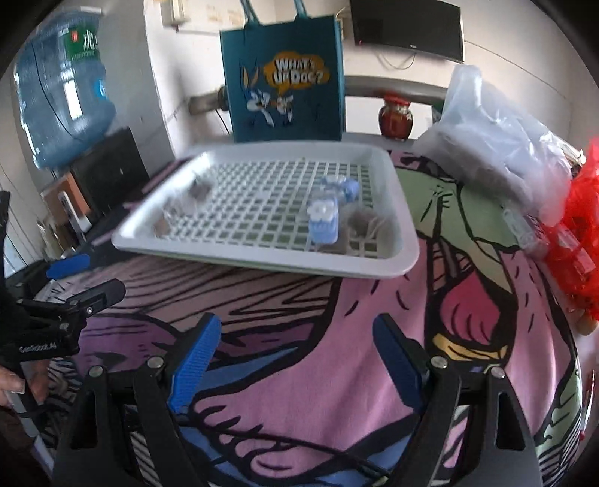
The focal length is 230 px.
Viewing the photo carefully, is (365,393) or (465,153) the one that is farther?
(465,153)

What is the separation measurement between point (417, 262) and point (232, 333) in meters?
0.169

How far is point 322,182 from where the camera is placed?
0.241 meters

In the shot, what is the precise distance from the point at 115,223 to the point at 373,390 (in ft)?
1.361

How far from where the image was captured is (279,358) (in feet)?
0.471

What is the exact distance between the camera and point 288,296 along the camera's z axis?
0.180 m

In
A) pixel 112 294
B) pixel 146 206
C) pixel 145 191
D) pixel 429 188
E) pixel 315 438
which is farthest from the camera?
pixel 145 191

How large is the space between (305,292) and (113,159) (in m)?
0.544

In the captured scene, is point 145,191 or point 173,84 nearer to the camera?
point 145,191

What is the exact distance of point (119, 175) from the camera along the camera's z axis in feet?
1.340

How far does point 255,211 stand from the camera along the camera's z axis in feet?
0.813

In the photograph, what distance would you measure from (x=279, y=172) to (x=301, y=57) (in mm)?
289

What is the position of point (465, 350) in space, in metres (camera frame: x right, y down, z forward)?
(0.124, 0.072, 0.125)

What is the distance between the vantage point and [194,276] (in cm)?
20.3

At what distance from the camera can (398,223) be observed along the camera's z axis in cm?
18.0

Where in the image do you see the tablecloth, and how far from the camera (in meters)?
(337,319), 0.161 meters

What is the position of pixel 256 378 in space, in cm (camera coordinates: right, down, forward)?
(-2.6, 8.2, 13.3)

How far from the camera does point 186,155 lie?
487 mm
